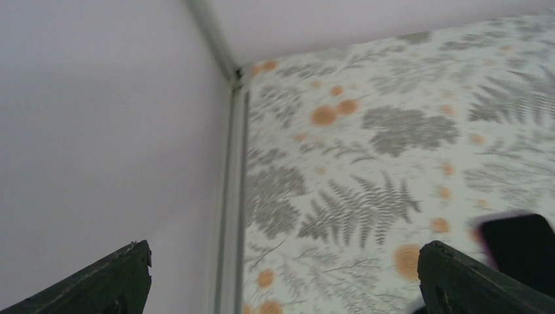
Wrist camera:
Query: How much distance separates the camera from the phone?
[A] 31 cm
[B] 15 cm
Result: A
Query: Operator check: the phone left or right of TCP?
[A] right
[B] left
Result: A
